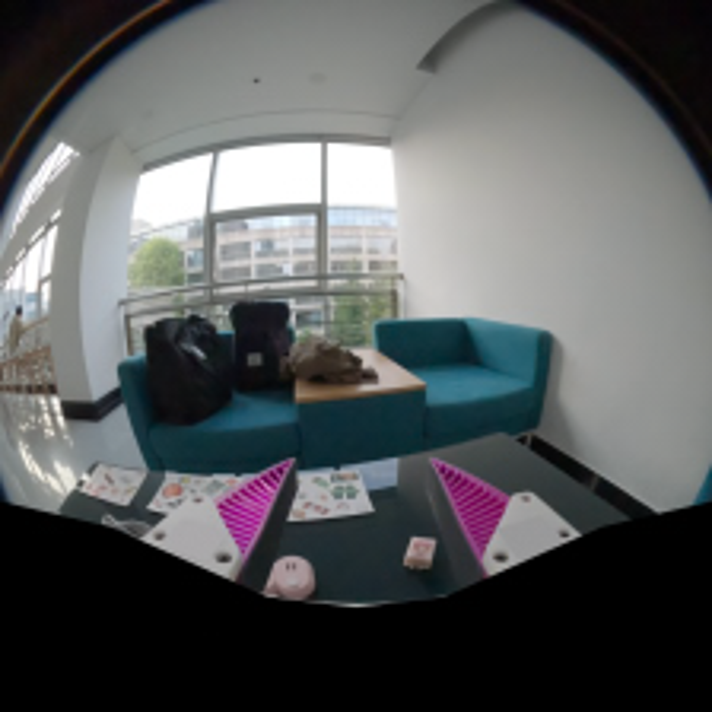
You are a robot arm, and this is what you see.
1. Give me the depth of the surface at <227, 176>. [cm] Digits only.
255.8
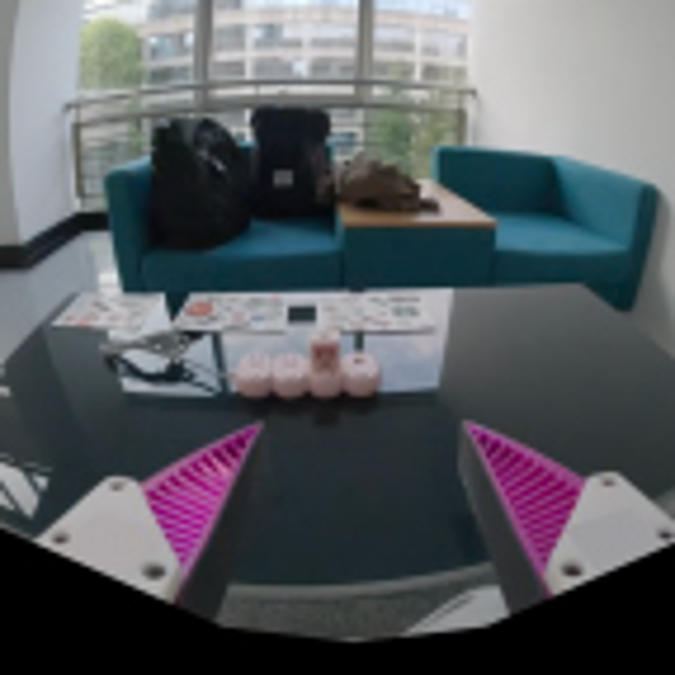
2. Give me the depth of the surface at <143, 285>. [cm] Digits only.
116.2
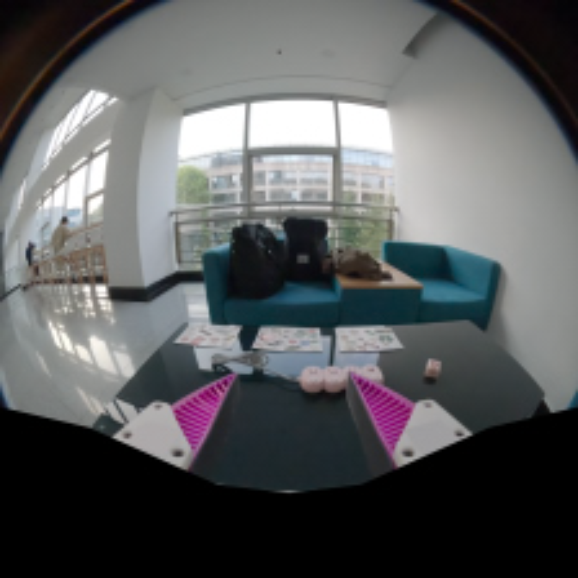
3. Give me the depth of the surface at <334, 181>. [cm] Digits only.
297.9
